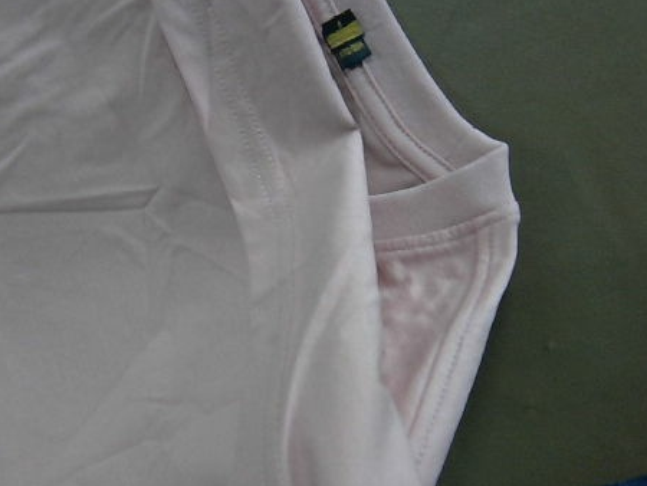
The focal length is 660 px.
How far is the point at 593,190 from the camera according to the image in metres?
0.228

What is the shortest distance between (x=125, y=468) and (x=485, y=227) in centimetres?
16.9

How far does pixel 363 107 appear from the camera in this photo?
231 mm

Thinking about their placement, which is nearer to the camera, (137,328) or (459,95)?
(459,95)

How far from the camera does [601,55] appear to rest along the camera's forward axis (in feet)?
0.728

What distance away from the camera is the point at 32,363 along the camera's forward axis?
26.7 cm

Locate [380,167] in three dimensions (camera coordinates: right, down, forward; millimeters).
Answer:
(20, -26, 235)

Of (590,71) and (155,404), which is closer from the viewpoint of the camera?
(590,71)

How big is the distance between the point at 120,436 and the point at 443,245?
14.9cm

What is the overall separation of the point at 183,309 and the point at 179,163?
57mm

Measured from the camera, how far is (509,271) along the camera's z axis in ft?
0.757

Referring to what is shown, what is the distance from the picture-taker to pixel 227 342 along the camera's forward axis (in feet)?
0.827

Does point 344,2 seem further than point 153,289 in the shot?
No

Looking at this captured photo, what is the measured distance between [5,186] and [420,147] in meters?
0.161

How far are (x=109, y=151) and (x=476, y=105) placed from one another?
13.4 cm

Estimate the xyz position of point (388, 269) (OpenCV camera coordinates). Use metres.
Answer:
(0.023, 0.009, 0.236)

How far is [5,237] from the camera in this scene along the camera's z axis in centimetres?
26.2

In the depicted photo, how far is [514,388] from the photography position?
0.240 metres

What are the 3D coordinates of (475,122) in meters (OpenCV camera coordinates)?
(0.051, -0.040, 0.229)

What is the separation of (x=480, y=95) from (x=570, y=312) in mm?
80

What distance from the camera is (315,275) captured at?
0.220 meters
